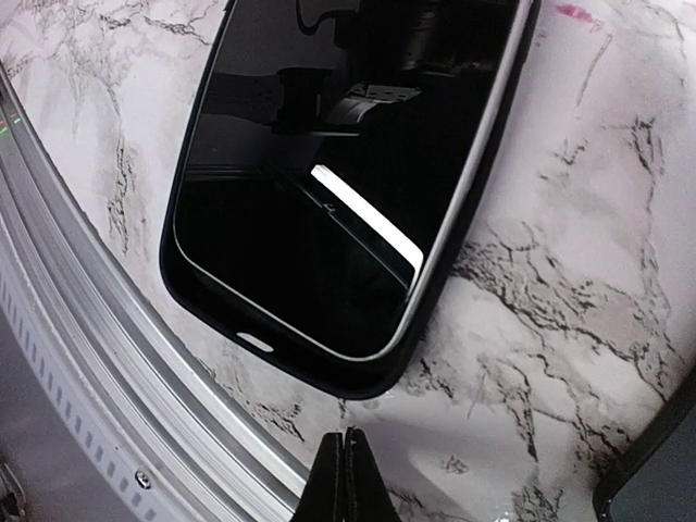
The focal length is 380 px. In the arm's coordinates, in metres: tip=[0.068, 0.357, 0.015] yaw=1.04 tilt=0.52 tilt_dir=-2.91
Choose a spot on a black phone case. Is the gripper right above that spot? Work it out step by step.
Black phone case: at (356, 381)
Going straight down, the gripper lands at: (349, 440)
Gap right in the picture ≈ 0.006 m
Gap up in the picture ≈ 0.023 m
Picture right, in the arm's axes = (cos(yaw), sin(yaw)) = (cos(1.04), sin(1.04)) = (0.506, 0.862)
Picture up, in the arm's axes = (-sin(yaw), cos(yaw)) = (-0.862, 0.506)
Move = gap right × picture right + gap up × picture up = 0.006 × (0.506, 0.862) + 0.023 × (-0.862, 0.506) = (-0.017, 0.017) m
New position = tip + move = (0.068, 0.357) + (-0.017, 0.017) = (0.051, 0.374) m
Length of the move = √((-0.017)² + 0.017²) = 0.024 m
Lined up (within 0.02 m)? 0.024 ≥ 0.02, so no
